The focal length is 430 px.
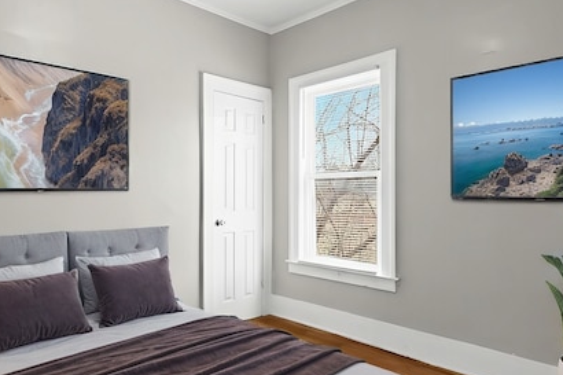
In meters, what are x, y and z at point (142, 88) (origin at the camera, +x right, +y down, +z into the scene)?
(-1.09, -0.77, 3.27)

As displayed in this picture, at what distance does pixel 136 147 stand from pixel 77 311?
142cm

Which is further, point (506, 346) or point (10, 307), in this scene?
point (506, 346)

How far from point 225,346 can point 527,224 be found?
6.72 ft

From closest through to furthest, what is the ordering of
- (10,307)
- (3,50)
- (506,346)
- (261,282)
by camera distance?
(10,307), (3,50), (506,346), (261,282)

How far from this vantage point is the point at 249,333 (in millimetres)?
2253

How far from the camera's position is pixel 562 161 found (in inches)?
109

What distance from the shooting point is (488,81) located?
10.0 feet

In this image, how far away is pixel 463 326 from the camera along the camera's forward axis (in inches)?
125

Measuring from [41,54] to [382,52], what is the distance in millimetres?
2528

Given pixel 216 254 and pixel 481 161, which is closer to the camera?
pixel 481 161

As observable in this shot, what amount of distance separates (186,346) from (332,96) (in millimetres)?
2723

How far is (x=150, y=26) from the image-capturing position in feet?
11.0

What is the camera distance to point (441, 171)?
129 inches

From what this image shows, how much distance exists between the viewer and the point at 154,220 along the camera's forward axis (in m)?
3.37

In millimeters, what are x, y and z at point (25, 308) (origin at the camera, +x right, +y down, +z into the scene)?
(-1270, 600, 1996)

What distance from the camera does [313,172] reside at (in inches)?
164

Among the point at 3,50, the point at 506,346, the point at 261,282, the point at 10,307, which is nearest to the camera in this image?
the point at 10,307

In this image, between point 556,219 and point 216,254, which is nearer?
point 556,219

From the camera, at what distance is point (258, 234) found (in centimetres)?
426

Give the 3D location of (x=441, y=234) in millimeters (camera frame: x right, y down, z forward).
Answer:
(1125, 337, 3276)

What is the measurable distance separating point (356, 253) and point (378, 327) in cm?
63

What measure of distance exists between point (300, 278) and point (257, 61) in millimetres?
2149
